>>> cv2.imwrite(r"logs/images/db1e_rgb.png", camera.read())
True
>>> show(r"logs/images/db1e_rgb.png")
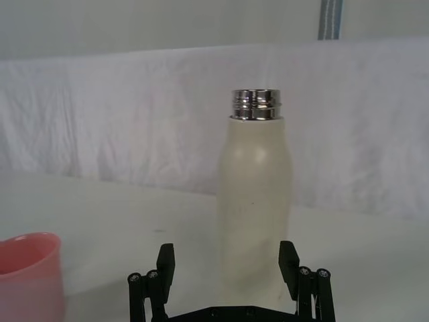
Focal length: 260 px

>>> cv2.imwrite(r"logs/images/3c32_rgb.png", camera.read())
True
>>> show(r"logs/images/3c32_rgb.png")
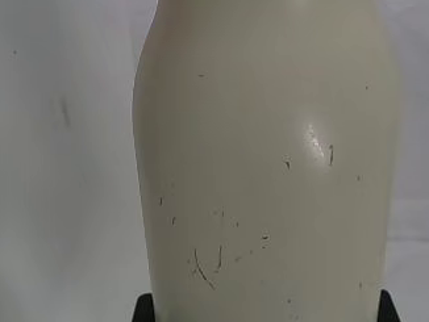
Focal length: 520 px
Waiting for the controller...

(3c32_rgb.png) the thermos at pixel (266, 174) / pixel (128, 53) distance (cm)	38
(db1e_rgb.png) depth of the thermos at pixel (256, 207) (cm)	21
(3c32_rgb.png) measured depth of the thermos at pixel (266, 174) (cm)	11
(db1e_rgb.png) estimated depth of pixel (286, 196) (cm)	22
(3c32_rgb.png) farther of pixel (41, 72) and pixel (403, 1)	pixel (403, 1)
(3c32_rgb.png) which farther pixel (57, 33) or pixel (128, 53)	pixel (128, 53)
